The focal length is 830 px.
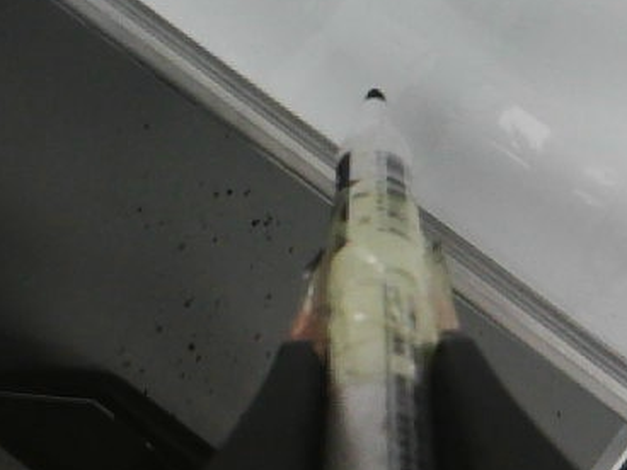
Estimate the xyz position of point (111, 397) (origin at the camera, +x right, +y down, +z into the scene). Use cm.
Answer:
(-23.8, 19.1, 103.5)

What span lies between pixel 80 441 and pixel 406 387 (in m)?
0.927

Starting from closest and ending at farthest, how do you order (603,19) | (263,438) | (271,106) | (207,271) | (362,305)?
(263,438) → (362,305) → (603,19) → (271,106) → (207,271)

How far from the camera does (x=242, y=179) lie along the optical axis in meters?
1.113

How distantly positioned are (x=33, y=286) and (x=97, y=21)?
894mm

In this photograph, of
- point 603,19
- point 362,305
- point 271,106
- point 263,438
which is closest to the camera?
point 263,438

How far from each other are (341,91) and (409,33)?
1.40 inches

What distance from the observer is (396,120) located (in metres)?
0.239

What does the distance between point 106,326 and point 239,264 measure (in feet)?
0.603

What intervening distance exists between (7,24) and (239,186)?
0.389 metres

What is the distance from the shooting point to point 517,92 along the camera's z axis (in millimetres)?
207

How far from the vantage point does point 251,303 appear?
1093 millimetres

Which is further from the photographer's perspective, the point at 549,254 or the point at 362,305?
the point at 549,254

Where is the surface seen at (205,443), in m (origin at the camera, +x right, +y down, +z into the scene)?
(-0.131, 0.255, 1.067)

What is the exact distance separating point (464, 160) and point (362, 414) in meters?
0.147

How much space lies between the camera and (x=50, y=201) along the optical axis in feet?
3.710

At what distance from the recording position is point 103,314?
1.108 meters

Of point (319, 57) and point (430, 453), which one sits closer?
point (430, 453)

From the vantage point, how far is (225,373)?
108.6 cm

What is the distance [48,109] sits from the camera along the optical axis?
3.754ft

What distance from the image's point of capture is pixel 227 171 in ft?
3.662

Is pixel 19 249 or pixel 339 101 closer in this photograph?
pixel 339 101

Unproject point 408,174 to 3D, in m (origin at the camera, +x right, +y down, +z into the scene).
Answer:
(0.016, -0.010, 0.143)
